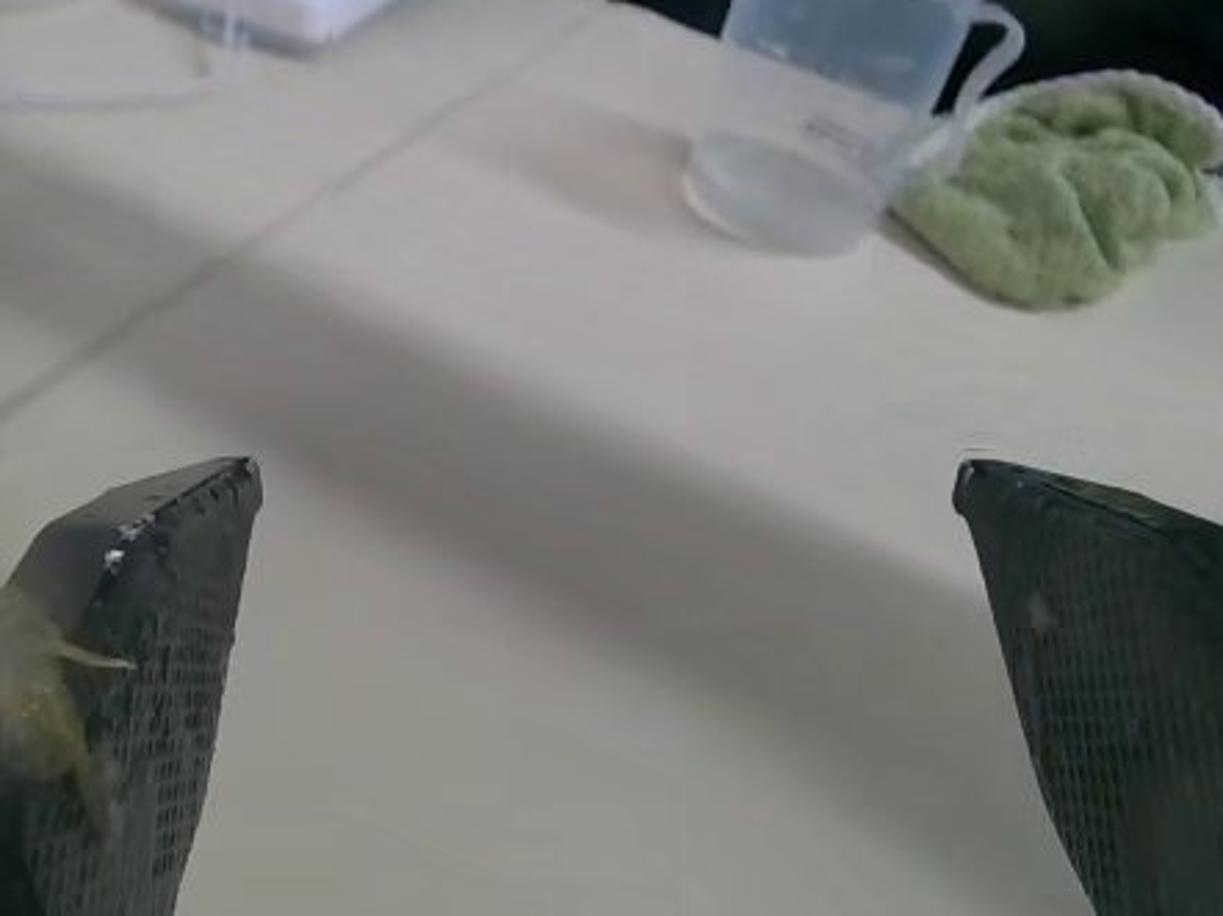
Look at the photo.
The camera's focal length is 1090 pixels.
the green cloth width (real) = 13.0 cm
the green cloth camera depth = 43.8 cm
